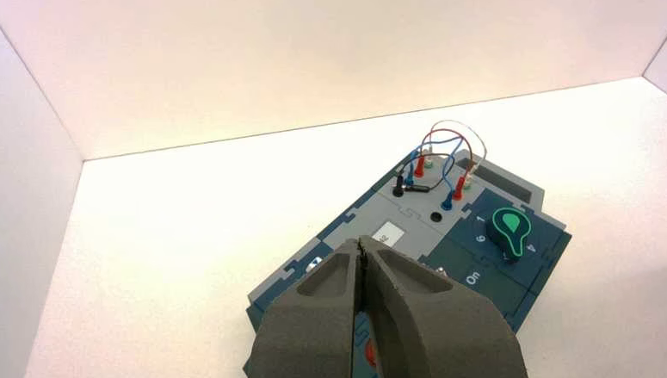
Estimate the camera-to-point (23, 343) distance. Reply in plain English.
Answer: The range from the camera to point (23, 343) is 415 mm.
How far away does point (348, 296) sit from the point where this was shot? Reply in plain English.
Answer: The camera sees point (348, 296) at a depth of 88 mm.
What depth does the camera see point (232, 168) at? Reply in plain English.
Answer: Point (232, 168) has a depth from the camera of 618 mm.
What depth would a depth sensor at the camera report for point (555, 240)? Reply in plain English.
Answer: The estimated depth of point (555, 240) from the camera is 421 mm.
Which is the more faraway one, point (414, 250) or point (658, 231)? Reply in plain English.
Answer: Of point (414, 250) and point (658, 231), the camera is farther from point (658, 231).
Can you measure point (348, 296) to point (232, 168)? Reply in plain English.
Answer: The real-world distance between point (348, 296) and point (232, 168) is approximately 560 mm.
